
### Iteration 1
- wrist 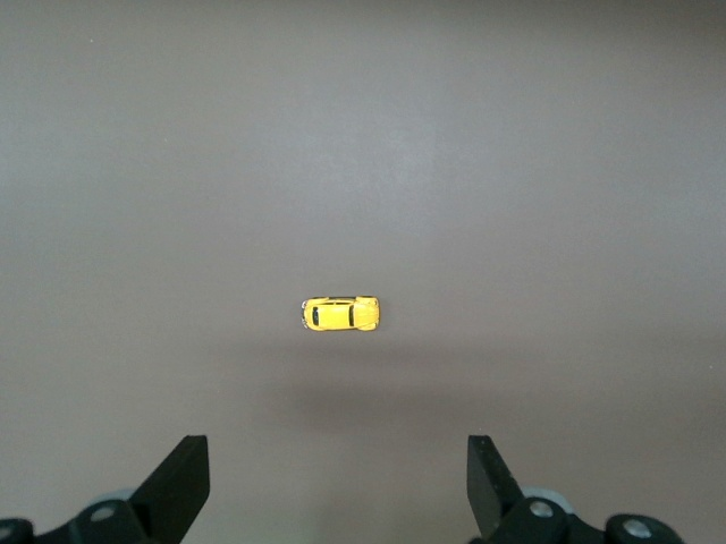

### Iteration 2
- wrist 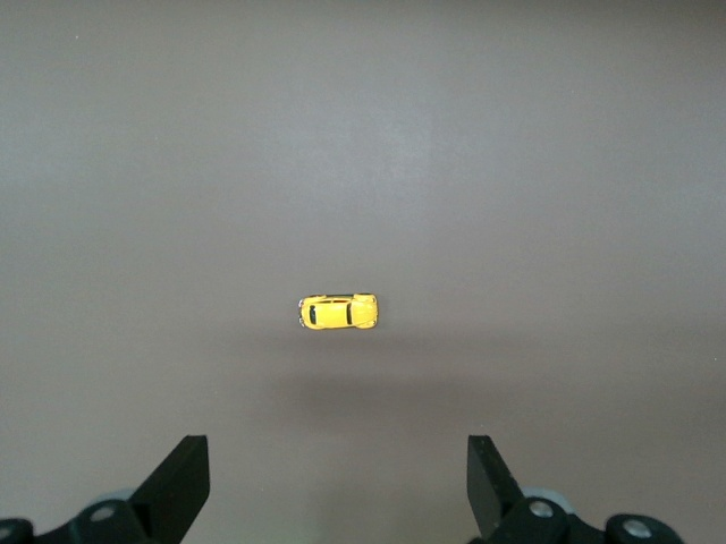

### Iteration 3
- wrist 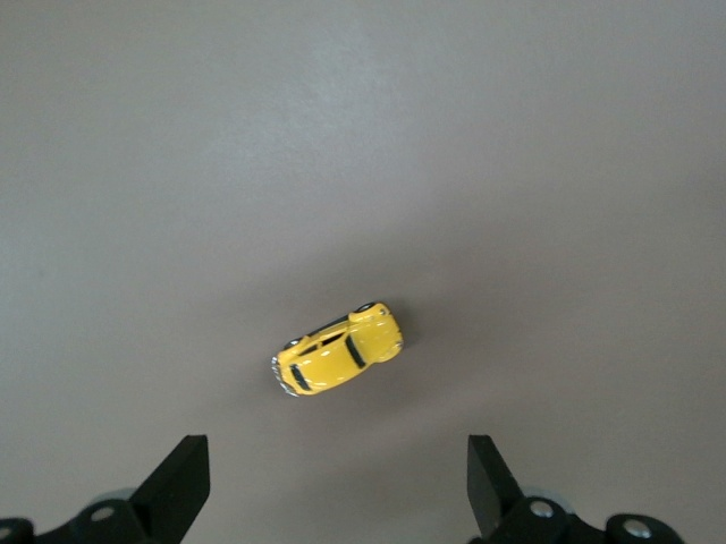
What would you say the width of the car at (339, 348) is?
About 4.8 cm.
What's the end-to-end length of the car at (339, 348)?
About 10.7 cm.
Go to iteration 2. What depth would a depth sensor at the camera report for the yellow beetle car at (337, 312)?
About 59.2 cm.
